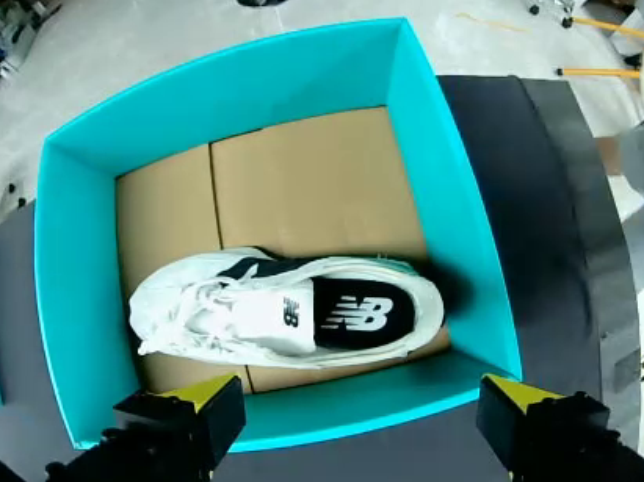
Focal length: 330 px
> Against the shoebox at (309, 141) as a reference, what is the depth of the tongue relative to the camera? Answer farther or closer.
Closer
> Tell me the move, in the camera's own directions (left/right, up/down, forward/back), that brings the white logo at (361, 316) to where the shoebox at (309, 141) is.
Left 2.3 in, up 7.0 in and forward 2.5 in
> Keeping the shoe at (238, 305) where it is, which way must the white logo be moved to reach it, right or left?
Left
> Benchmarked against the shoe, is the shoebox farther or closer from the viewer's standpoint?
Farther
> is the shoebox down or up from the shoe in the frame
Up
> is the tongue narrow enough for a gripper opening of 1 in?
No
